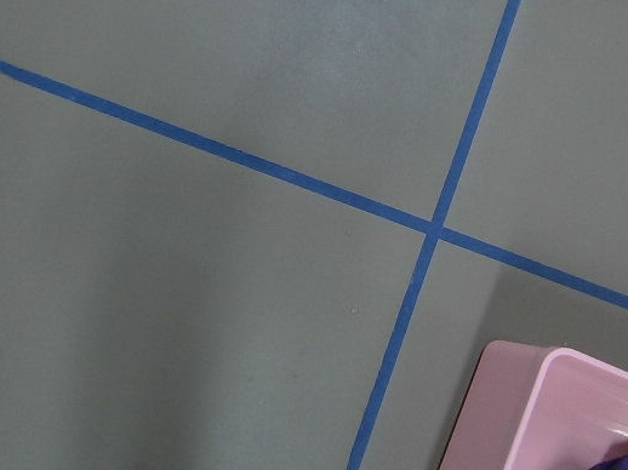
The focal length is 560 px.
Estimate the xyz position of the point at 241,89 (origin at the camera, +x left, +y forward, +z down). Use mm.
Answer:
(55, 419, -111)

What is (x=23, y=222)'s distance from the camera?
40.1 centimetres

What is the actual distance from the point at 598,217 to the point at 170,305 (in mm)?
338

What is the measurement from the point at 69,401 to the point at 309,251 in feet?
0.665

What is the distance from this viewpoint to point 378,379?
1.395ft

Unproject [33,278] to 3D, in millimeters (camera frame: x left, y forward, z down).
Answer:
(201, 401, 31)

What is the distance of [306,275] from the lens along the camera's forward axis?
16.58 inches

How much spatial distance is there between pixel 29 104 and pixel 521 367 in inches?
15.17

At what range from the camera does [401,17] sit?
0.433 metres

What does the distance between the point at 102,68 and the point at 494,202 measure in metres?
0.314

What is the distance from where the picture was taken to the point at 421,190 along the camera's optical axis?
431 mm

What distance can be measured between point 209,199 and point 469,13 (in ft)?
0.824

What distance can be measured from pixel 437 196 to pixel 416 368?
0.132m

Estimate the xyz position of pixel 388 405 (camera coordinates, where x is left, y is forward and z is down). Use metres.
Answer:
(-0.056, 0.425, 0.127)

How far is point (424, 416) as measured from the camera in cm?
42.8

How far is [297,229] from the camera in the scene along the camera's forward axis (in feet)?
1.382

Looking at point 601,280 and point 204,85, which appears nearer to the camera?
point 204,85

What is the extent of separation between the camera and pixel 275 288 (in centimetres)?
41.9

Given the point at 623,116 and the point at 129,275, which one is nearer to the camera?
the point at 129,275

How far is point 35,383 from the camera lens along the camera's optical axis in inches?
15.79

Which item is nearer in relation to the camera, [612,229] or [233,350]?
[233,350]
